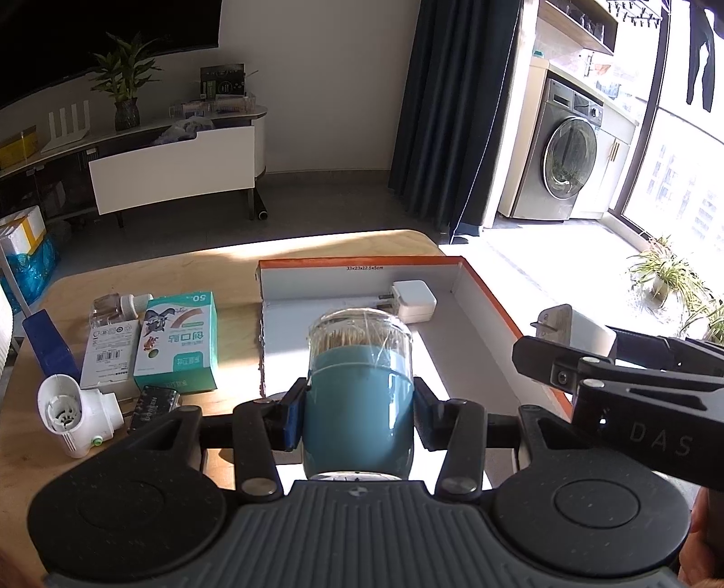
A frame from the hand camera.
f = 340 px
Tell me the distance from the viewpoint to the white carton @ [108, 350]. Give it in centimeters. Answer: 20cm
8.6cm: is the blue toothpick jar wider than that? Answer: no
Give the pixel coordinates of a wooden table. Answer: [135, 276]
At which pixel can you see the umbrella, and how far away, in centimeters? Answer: umbrella not visible
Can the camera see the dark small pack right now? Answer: yes
